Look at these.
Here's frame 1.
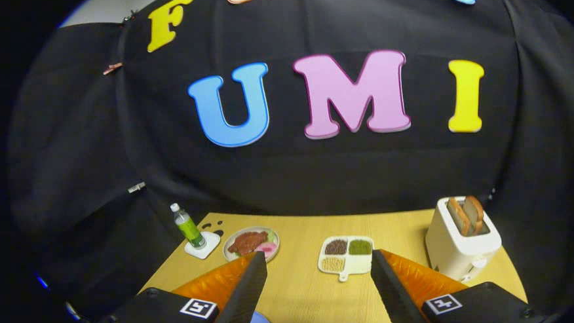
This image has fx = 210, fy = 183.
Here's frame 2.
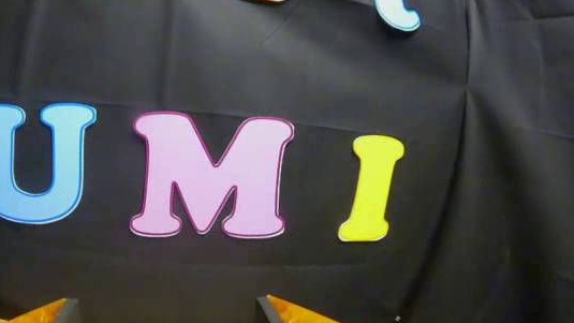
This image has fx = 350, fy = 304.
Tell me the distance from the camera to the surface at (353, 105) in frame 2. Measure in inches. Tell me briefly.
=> 33 in.
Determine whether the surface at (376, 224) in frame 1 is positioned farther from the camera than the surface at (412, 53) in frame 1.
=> Yes
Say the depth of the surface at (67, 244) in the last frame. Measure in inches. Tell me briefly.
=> About 26 in.
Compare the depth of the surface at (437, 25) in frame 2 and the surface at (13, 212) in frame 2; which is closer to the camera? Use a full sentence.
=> The surface at (13, 212) in frame 2 is closer to the camera.
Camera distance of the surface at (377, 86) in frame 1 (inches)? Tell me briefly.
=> Somewhere near 23 in.
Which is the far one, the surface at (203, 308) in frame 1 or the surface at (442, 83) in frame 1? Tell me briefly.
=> Looks like the surface at (442, 83) in frame 1.
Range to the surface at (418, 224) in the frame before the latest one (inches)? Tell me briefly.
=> Somewhere near 23 in.
